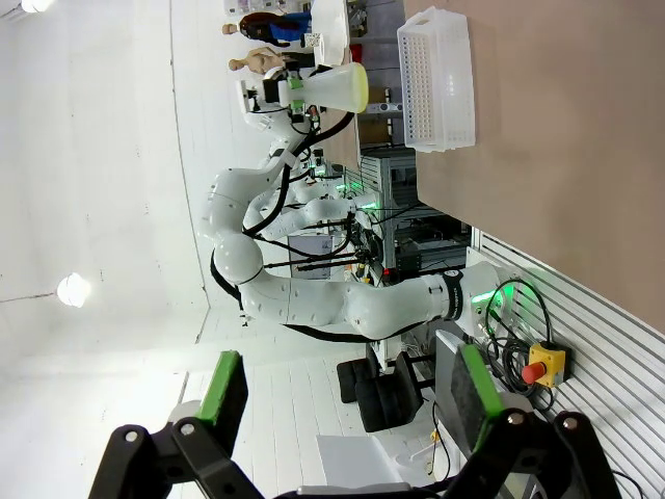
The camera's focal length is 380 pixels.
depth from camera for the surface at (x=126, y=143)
3.54 metres
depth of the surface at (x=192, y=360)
3.45 metres
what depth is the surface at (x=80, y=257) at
3.71 metres
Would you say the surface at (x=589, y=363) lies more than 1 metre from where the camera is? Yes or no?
No
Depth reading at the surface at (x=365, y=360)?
3.13 metres
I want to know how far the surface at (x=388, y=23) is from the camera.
3.14 metres
